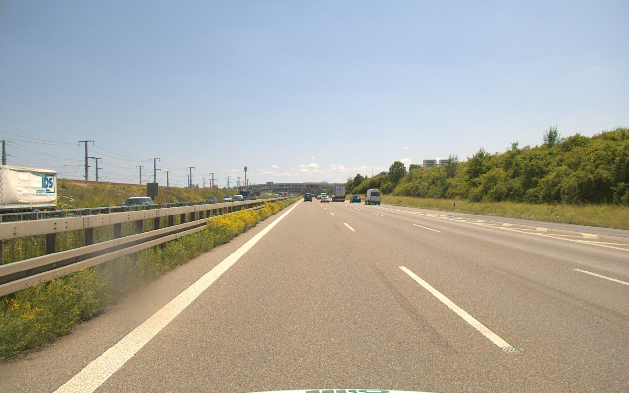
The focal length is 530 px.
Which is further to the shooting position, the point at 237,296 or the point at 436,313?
the point at 237,296

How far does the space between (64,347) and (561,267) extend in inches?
368

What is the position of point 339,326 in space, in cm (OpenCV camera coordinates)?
(23, 148, 616)

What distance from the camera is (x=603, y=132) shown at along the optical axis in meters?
50.4

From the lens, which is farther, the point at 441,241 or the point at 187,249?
the point at 441,241

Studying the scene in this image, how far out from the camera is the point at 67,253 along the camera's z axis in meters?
6.91

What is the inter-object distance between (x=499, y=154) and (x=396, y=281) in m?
69.1

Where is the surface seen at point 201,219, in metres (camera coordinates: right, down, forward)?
(-3.84, 0.80, 17.27)

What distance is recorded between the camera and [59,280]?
19.1 feet

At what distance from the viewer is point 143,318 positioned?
21.1 feet

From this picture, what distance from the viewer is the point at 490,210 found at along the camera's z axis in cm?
4698

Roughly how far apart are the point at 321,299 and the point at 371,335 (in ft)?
6.64

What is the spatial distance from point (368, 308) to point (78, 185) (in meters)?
76.6

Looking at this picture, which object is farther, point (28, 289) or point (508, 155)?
point (508, 155)

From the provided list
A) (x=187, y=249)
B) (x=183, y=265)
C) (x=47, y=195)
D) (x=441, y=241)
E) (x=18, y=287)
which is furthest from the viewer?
(x=47, y=195)

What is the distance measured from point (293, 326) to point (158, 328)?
152 centimetres

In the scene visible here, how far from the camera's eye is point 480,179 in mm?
69282

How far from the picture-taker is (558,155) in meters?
49.8

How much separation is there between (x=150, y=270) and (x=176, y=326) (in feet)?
12.0

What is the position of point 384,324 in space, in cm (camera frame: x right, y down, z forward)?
(76, 147, 624)

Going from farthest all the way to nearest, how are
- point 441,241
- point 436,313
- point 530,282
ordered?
point 441,241 → point 530,282 → point 436,313

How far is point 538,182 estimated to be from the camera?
49750 millimetres

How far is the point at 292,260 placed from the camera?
1202 cm
